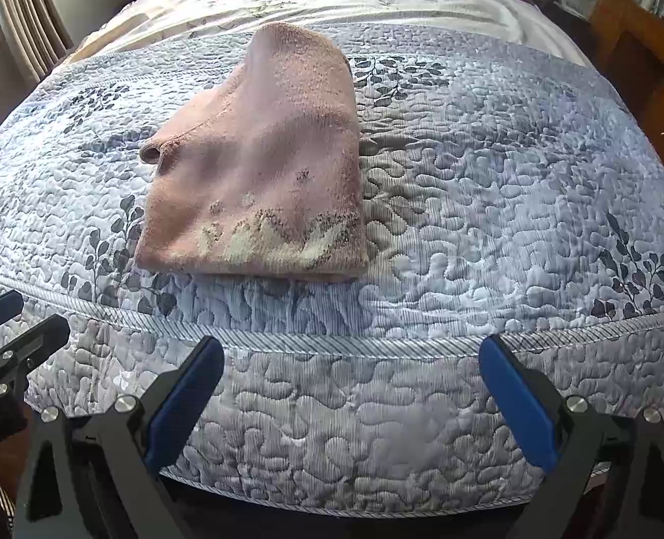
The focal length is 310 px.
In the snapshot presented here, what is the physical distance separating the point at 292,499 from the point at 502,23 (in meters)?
1.014

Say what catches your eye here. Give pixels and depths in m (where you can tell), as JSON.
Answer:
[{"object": "grey-blue quilt", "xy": [503, 183], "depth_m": 0.309}, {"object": "curtain", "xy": [24, 16]}, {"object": "small pink knitted garment", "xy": [264, 174], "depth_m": 0.269}]

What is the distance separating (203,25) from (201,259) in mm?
733

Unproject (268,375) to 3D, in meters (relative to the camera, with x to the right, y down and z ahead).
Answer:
(-0.052, 0.087, 0.243)

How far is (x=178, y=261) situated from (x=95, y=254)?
150 mm

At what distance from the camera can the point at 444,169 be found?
0.318 meters

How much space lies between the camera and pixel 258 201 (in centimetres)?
26.4

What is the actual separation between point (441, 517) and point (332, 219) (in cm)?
27.3

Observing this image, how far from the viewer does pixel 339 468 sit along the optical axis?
0.707 ft

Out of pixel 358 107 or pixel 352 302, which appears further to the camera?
pixel 358 107

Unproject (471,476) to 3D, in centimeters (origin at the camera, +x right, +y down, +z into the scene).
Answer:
(11.2, 17.4, 19.9)

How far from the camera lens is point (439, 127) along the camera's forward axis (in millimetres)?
333

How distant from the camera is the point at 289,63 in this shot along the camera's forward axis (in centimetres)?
26.6

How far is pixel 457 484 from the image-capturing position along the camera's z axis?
19.9 centimetres

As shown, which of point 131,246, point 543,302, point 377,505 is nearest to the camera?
point 377,505

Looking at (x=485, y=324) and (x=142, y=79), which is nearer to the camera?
(x=485, y=324)

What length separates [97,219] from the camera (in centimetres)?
31.4

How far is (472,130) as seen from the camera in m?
0.329
